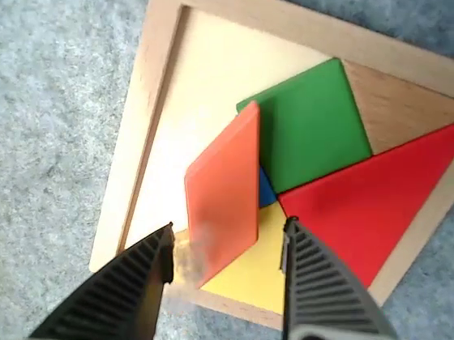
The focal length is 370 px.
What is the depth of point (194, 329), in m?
0.17
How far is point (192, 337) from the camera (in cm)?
17.7
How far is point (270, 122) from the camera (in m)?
0.12
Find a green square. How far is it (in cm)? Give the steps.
Pixel: (309, 125)
Opposite edges: (286, 80), (328, 173)
Size in pixels = sqrt((328 - 286)^2 + (173 - 80)^2) = 102 px
True size ≈ 3.5 cm
Distance = focal length * true size / size in pixels = 370 * 3.5 / 102 = 12.7 cm
